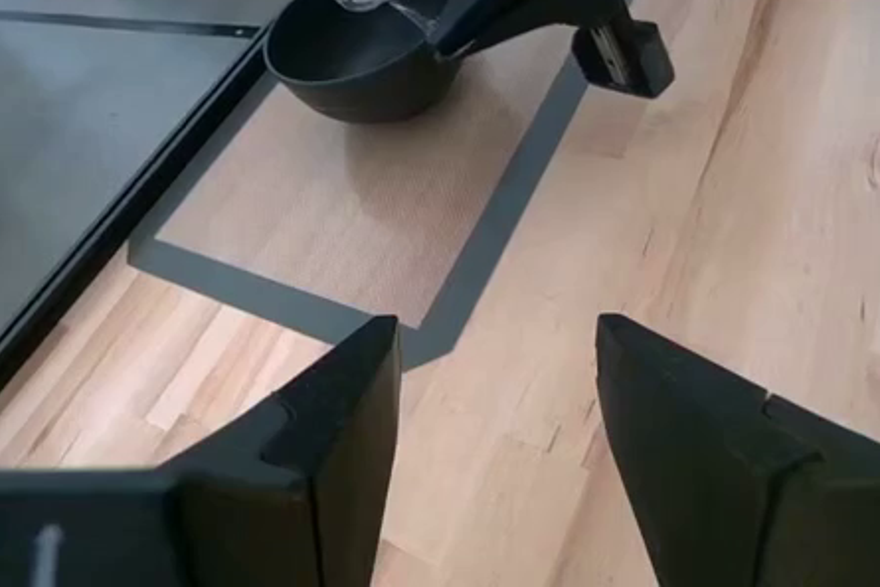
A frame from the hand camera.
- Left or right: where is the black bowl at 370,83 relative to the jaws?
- Left, no doubt.
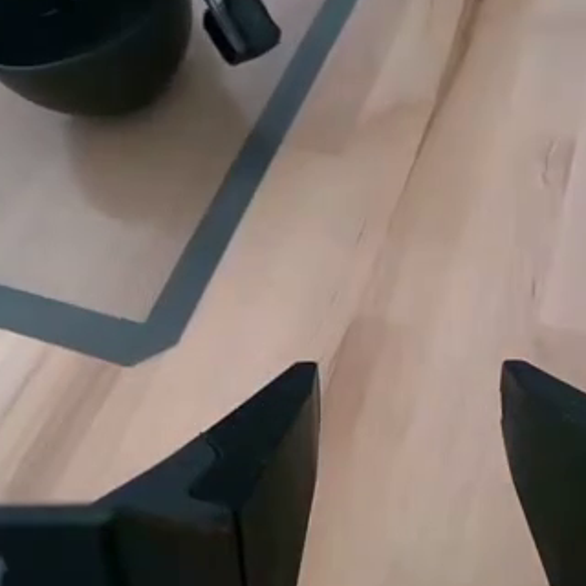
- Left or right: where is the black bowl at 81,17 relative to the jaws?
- Left, no doubt.
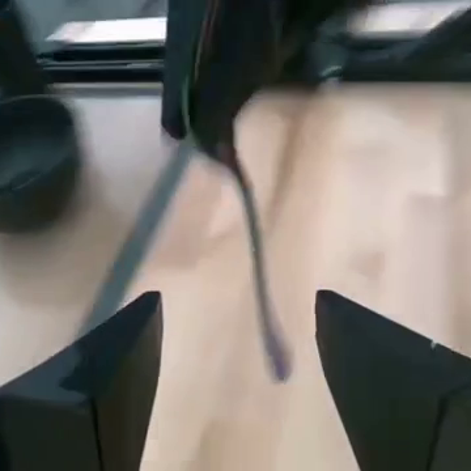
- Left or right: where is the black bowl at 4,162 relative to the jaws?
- Left, no doubt.
